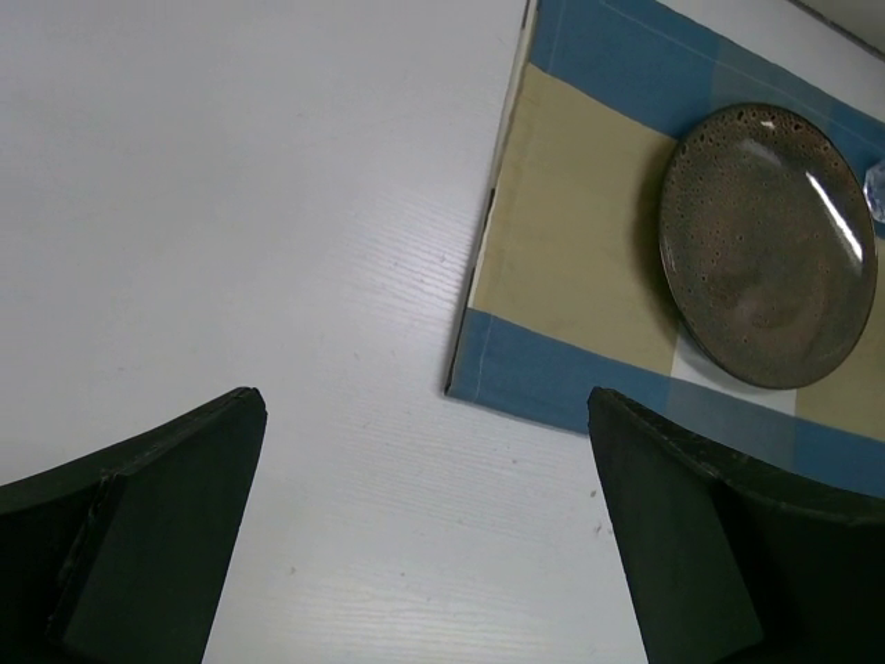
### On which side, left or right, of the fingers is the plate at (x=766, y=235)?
right

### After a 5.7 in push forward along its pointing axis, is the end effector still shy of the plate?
yes

